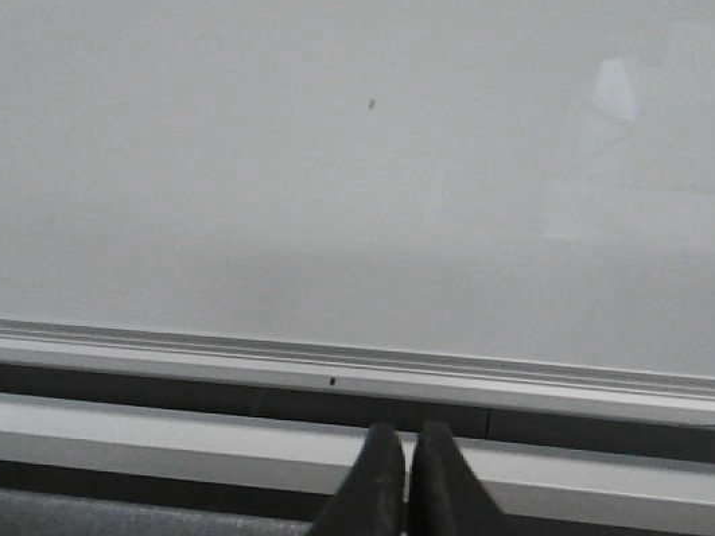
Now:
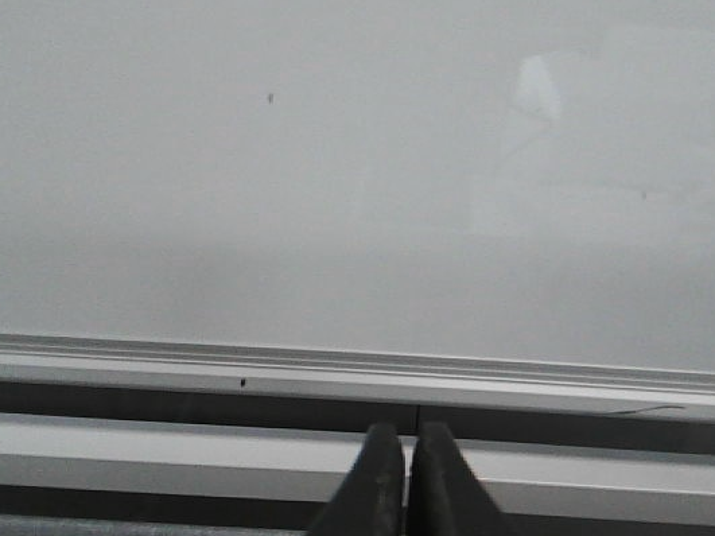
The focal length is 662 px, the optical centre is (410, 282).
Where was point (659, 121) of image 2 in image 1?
out of view
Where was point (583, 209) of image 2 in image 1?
[666, 216]
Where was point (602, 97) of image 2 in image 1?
[687, 98]
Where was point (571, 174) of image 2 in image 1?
[653, 179]
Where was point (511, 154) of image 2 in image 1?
[588, 159]
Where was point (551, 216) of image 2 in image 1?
[631, 223]
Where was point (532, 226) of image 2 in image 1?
[610, 234]
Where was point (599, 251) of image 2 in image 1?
[683, 260]
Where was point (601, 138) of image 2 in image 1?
[685, 140]
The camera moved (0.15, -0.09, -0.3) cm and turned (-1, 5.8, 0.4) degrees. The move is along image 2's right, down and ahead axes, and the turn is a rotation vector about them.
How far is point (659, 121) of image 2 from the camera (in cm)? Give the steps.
Match in image 1: out of view, so can't triangulate
Estimated depth ≈ 19.6 cm
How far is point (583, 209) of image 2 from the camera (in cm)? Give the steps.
Match in image 1: (666, 216)
Lens distortion: small
Without the rotation = (666, 216) rotated by (1, -5.8, -0.4) degrees = (592, 205)
Parallax in x = 592 − 583 = 9 px, too small to triangulate
Estimated depth ≈ 21.5 cm
